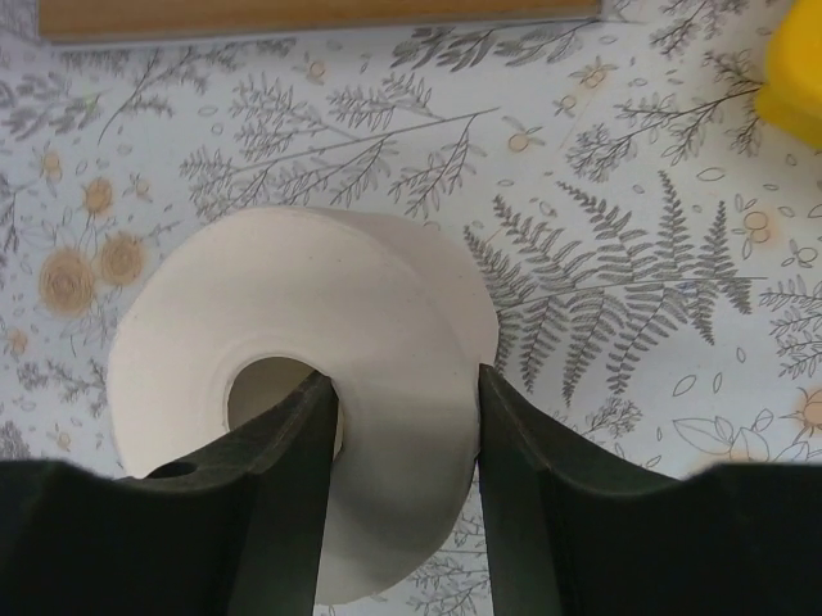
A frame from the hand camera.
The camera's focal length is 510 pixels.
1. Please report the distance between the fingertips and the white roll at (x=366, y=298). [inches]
About 1.3 inches.
